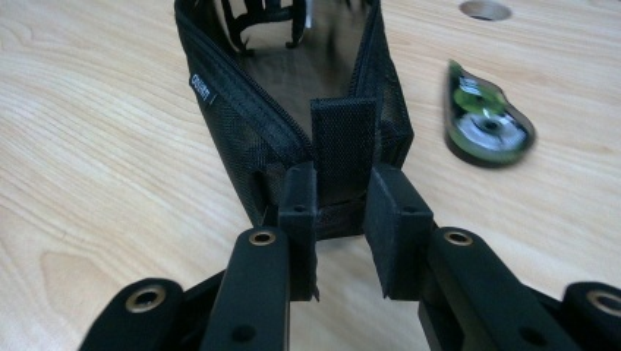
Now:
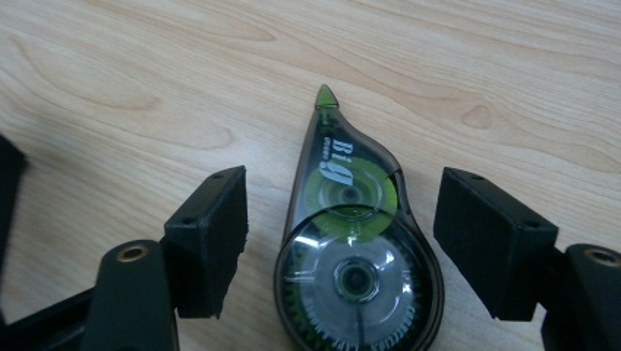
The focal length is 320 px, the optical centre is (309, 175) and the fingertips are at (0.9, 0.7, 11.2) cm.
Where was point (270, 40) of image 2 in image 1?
[407, 44]
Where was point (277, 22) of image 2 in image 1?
[409, 36]
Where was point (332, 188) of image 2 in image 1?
[469, 96]
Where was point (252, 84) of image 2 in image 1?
[404, 62]
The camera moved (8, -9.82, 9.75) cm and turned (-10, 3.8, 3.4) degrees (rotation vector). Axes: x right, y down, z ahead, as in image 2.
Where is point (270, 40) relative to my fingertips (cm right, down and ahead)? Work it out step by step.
Match in image 1: (407, 44)
Lens distortion: small
With the camera's turn undone = (407, 44) rotated by (10, -3.8, -3.4) degrees = (382, -29)
Shift in x = 382 - 270 = 112 px
Pixels from centre = 382 - 309 = 73 px
Depth = (focal length * move right - pixels from centre * move ahead) / shift = (320 * 8 - 73 * 9.75) / 112 = (2560 - 711.75) / 112 = 1848.25 / 112 = 16.5 cm
Right of the camera = (x - centre x) * depth / focal length = (270 - 309) * 16.5 / 320 = -2.0 cm
Down from the camera = (y - centre y) * depth / focal length = (40 - 175) * 16.5 / 320 = -7.0 cm
Offset = (right, down, depth) - fingertips = (-2.0, -7.0, 16.5) - (0.9, 0.7, 11.2) = (-2.9, -7.7, 5.3) cm
Is that point where the fingertips would close? no
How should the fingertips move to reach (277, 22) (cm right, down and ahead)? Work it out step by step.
Match in image 1: (409, 36)
Lens distortion: small
With the camera's turn undone = (409, 36) rotated by (10, -3.8, -3.4) degrees = (384, -39)
Shift in x = 384 - 277 = 107 px
Pixels from centre = 384 - 309 = 75 px
Depth = (focal length * move right - pixels from centre * move ahead) / shift = (320 * 8 - 75 * 9.75) / 107 = (2560 - 731.25) / 107 = 1828.75 / 107 = 17.1 cm
Right of the camera = (x - centre x) * depth / focal length = (277 - 309) * 17.1 / 320 = -1.7 cm
Down from the camera = (y - centre y) * depth / focal length = (22 - 175) * 17.1 / 320 = -8.2 cm
Offset = (right, down, depth) - fingertips = (-1.7, -8.2, 17.1) - (0.9, 0.7, 11.2) = (-2.6, -8.9, 5.9) cm
Is that point where the fingertips would close? no
